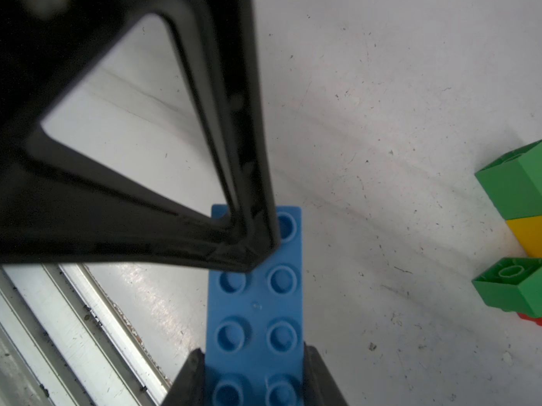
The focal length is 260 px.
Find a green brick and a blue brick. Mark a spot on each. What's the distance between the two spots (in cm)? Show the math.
Green brick: pixel (522, 285), depth ≈ 15.9 cm
Blue brick: pixel (256, 303), depth ≈ 8.6 cm
Gap in the image plane ≈ 16.4 cm
Depth gap = 15.9 - 8.6 = 7.3 cm
Total distance = sqrt(gap in the image plane^2 + depth gap^2) = sqrt(16.4^2 + 7.3^2) = 18.0 cm
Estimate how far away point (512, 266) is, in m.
0.178
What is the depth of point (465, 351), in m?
0.181
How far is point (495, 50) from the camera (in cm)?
21.6
